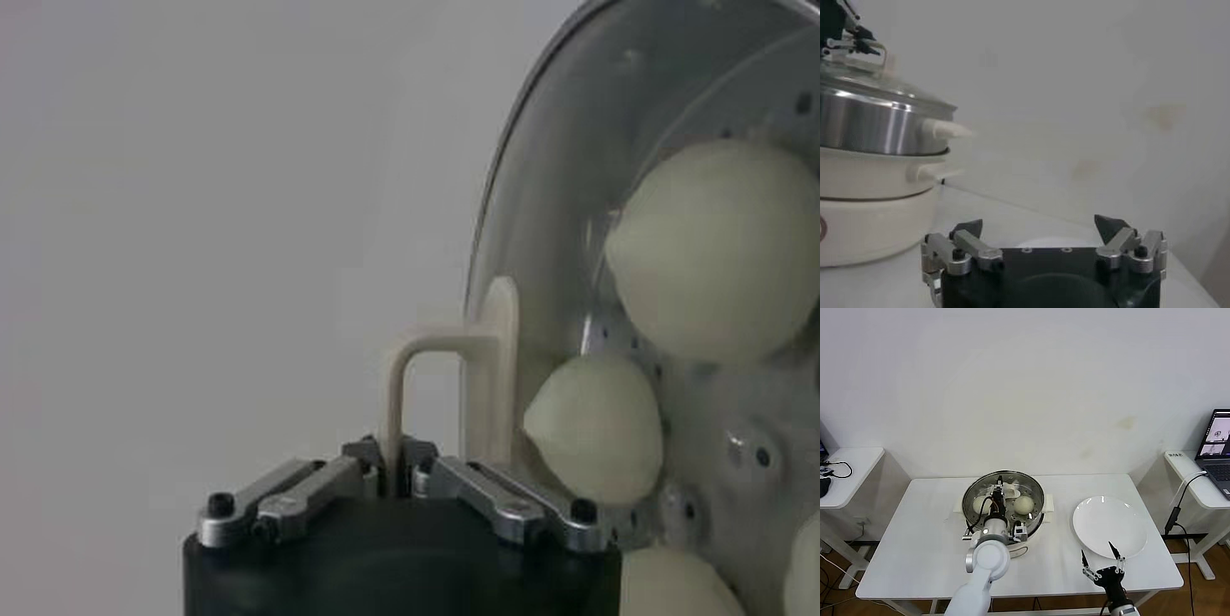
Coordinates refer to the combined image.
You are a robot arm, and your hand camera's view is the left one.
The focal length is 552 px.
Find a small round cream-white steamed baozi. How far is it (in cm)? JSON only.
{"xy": [718, 249], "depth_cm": 17.2}
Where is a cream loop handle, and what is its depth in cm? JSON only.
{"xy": [417, 389], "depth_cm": 53.7}
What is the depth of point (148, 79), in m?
0.484
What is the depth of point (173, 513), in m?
0.539
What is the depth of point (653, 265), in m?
0.186
